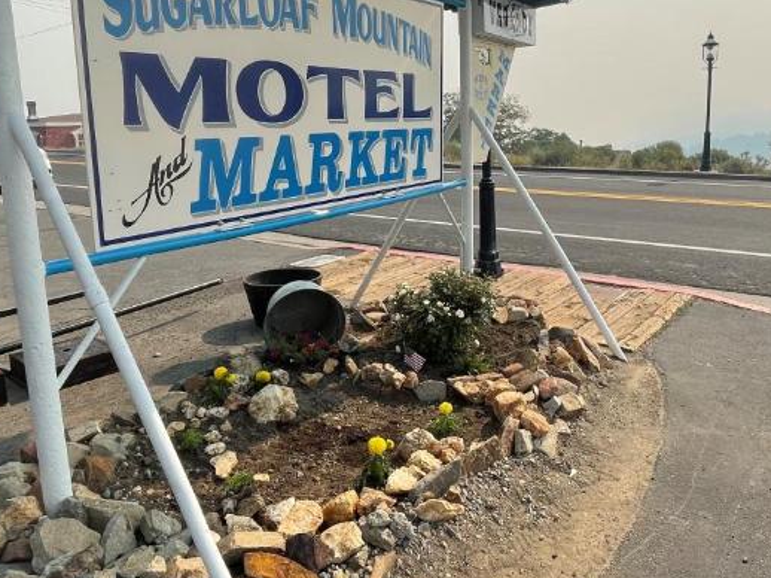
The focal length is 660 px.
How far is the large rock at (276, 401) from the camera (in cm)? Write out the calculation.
Edges: (247, 405), (299, 405)
True span ≈ 25.1 cm
Span in pixels = 299 - 247 = 52 px
Depth = focal length * true span / span in pixels = 660 * 25.1 / 52 = 318.6 cm
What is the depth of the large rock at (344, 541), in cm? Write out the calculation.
Edges: (319, 543), (365, 543)
True span ≈ 15.6 cm
Span in pixels = 365 - 319 = 46 px
Depth = focal length * true span / span in pixels = 660 * 15.6 / 46 = 223.8 cm
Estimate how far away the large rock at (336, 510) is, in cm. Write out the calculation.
Edges: (356, 490), (318, 531)
True span ≈ 20.0 cm
Span in pixels = sqrt((356 - 318)^2 + (531 - 490)^2) = 56 px
Depth = focal length * true span / span in pixels = 660 * 20.0 / 56 = 235.7 cm
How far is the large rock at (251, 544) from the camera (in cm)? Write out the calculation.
Edges: (220, 548), (283, 536)
True span ≈ 20.6 cm
Span in pixels = sqrt((283 - 220)^2 + (548 - 536)^2) = 64 px
Depth = focal length * true span / span in pixels = 660 * 20.6 / 64 = 212.4 cm
